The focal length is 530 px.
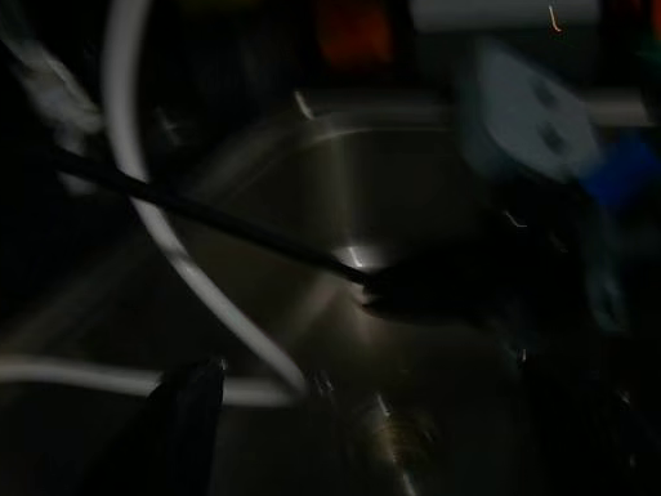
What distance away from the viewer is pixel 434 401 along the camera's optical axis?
1.664ft

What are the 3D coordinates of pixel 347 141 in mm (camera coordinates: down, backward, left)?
(-112, -555, -18)

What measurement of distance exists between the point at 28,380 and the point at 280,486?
0.22 meters

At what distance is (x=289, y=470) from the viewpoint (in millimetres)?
444

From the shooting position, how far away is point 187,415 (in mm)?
86

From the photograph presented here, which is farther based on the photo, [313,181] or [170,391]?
[313,181]

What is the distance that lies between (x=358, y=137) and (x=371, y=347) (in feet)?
0.73

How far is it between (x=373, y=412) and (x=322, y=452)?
0.07 m

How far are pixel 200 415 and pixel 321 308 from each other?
481 mm

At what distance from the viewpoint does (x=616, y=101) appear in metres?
0.46

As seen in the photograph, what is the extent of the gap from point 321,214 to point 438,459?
27.5cm

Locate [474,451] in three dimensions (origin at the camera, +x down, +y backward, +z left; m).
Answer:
(0.181, -0.459, -0.128)

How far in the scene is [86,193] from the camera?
42.2 cm

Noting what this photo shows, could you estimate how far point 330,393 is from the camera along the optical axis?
0.51 m

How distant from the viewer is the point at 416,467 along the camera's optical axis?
1.516ft

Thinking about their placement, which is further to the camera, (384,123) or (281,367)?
(384,123)

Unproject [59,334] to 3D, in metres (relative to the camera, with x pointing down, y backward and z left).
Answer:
(0.056, -0.337, 0.175)

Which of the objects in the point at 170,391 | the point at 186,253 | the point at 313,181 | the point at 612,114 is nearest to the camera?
the point at 170,391

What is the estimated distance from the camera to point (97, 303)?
1.179 feet

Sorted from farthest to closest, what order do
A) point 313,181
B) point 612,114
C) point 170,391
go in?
1. point 313,181
2. point 612,114
3. point 170,391

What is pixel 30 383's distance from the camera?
0.31 m

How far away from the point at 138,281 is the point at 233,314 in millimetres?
145
